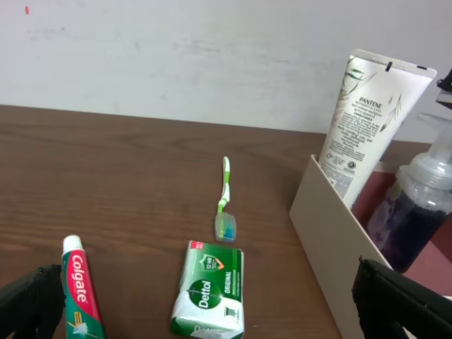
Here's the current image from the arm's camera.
If the toothpaste tube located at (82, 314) and the spray bottle located at (414, 210) were packed in a box in reverse order from how the photo shows them, which side would the toothpaste tube be on, right or left?
Right.
Suppose the image is a map with north at the top. Is the toothpaste tube north of the spray bottle located at (414, 210)?
No.
If a spotlight sweeping sideways lit the spray bottle located at (414, 210) first and then the toothpaste tube, which way was it moving, right or left?
Left.
